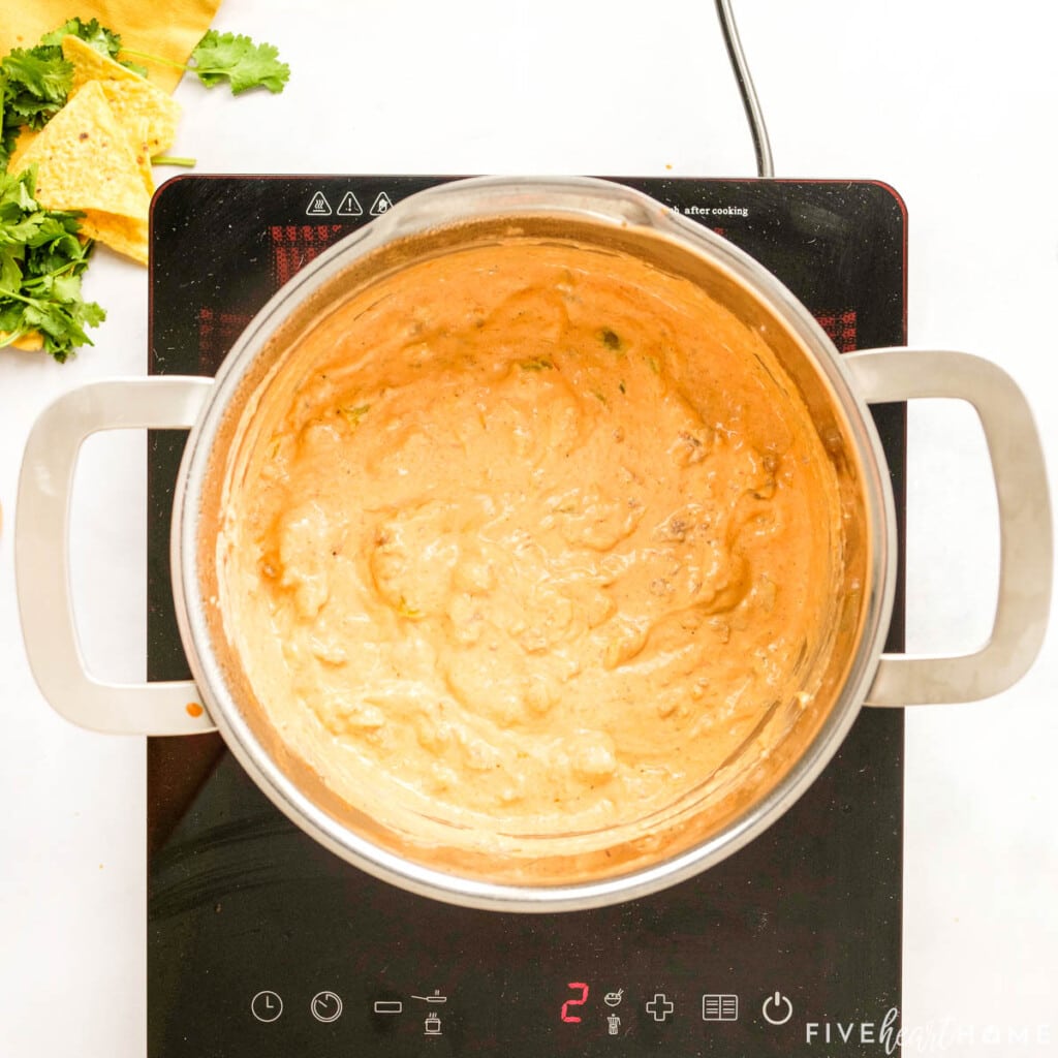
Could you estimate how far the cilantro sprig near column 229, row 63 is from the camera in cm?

63.4

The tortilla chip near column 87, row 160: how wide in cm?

4.7

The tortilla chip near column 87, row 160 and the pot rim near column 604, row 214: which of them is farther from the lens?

tortilla chip

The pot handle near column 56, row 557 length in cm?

10.9

